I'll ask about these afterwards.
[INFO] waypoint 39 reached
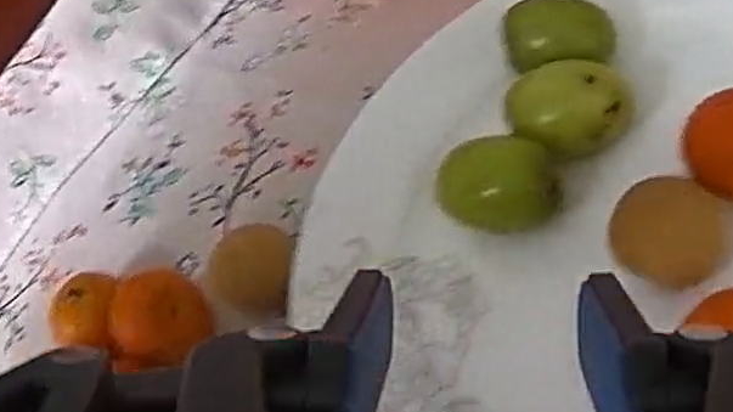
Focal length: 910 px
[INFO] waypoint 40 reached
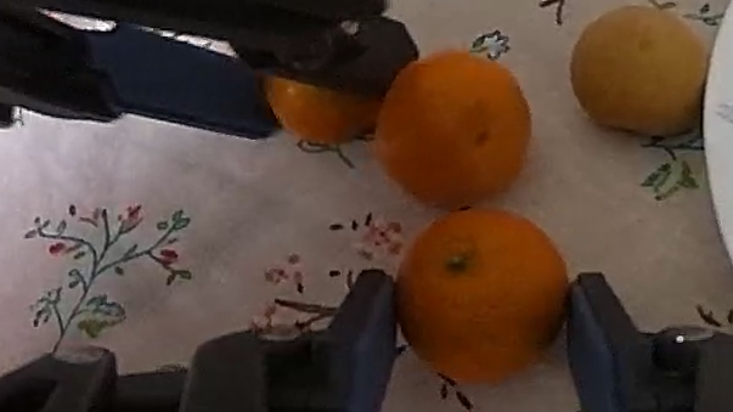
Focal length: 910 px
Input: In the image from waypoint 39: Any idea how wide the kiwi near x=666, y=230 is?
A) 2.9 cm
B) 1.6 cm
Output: A
